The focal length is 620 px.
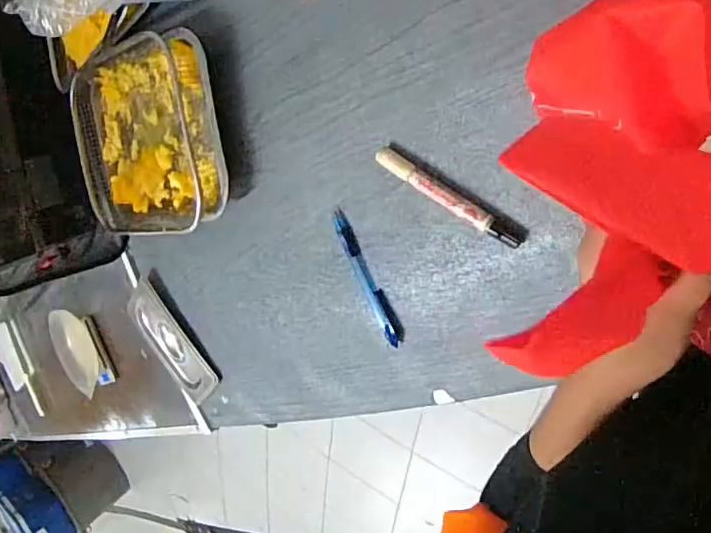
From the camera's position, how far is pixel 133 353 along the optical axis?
3.323 ft

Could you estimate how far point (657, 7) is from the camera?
0.23m

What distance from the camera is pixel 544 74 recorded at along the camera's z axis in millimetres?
299

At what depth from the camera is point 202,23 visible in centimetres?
64.5

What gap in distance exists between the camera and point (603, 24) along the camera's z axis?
252 millimetres
